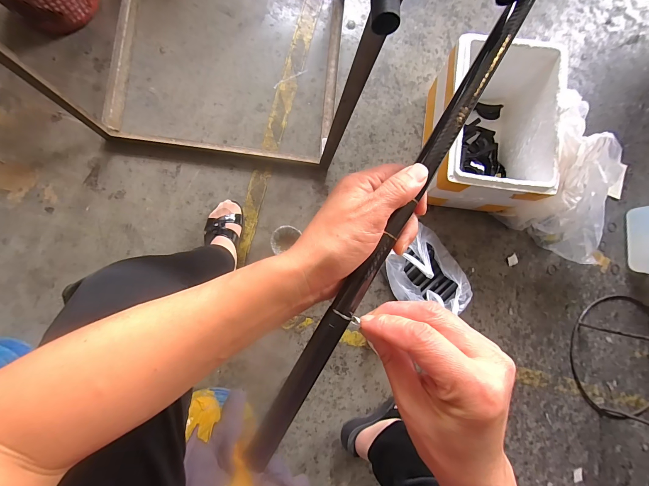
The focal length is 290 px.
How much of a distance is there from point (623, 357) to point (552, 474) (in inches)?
15.42

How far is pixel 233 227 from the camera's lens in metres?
0.659

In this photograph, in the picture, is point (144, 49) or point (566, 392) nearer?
point (144, 49)

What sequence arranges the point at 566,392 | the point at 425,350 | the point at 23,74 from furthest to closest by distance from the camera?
the point at 566,392, the point at 23,74, the point at 425,350

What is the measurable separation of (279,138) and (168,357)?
66.4cm

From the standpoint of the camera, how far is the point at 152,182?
0.699m

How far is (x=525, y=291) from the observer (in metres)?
0.799

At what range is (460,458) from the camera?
0.159m

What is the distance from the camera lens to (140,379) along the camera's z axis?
17.7cm

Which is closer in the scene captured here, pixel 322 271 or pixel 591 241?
pixel 322 271

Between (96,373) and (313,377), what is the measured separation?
0.134 meters

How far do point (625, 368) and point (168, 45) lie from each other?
155.4 centimetres

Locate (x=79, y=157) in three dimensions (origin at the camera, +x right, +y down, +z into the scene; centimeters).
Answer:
(-57.9, -20.3, 67.7)

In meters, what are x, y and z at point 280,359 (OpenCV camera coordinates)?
(-0.104, 0.277, 0.682)

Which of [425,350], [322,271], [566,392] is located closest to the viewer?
[425,350]

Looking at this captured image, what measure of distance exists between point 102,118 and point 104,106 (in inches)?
1.34

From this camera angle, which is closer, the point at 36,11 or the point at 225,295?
the point at 225,295

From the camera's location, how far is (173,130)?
0.715 m

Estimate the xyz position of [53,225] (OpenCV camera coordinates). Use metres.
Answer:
(-0.619, -0.039, 0.654)

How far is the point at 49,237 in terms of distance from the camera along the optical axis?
0.650 meters

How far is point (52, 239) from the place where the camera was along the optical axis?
2.134 ft

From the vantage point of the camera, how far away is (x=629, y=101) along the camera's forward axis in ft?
2.855

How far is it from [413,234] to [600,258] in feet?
3.144
